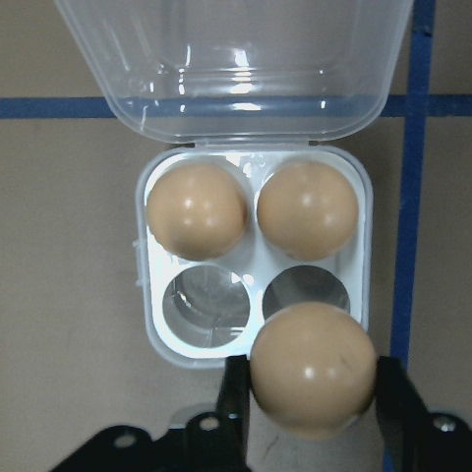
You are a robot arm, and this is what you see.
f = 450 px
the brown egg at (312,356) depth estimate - 0.138 m.
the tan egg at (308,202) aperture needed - 0.039 m.
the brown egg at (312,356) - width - 0.040 m.
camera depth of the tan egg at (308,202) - 0.169 m.
